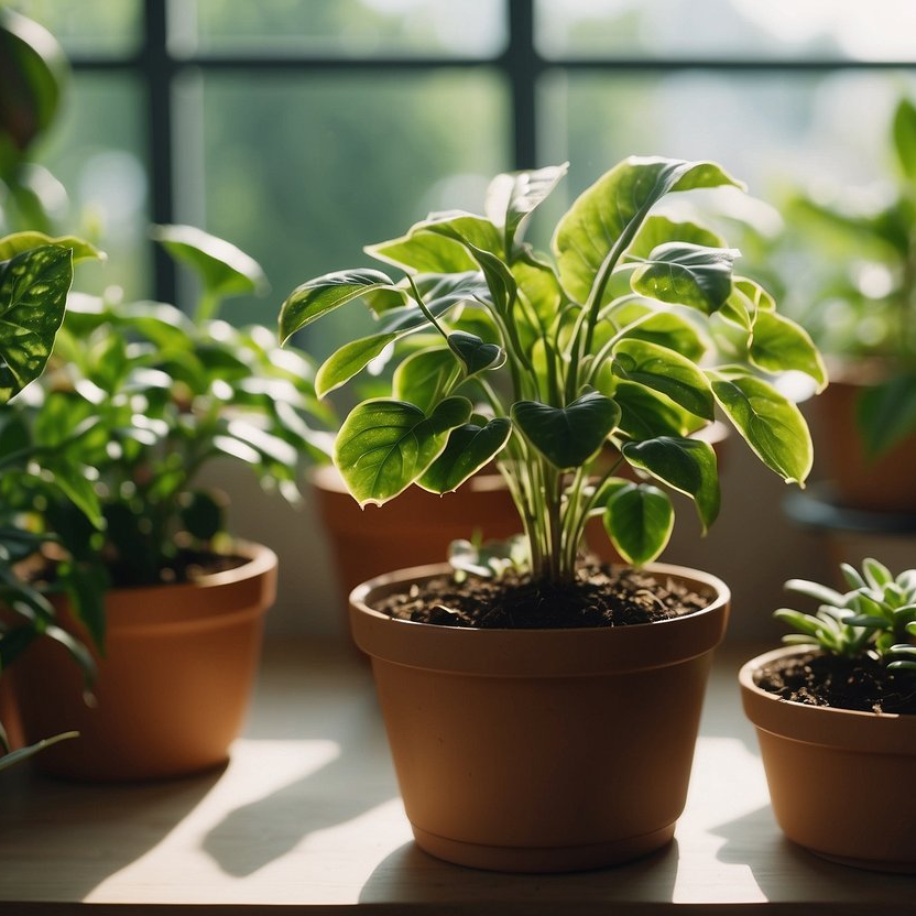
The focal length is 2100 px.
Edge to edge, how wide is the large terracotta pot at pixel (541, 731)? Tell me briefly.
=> About 5.8 inches.
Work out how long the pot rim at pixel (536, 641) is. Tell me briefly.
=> 6.9 inches, roughly.
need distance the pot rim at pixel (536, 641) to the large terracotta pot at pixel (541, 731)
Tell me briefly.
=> Approximately 1.8 inches.
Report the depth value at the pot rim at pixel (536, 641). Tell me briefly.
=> Its depth is about 38.7 inches.
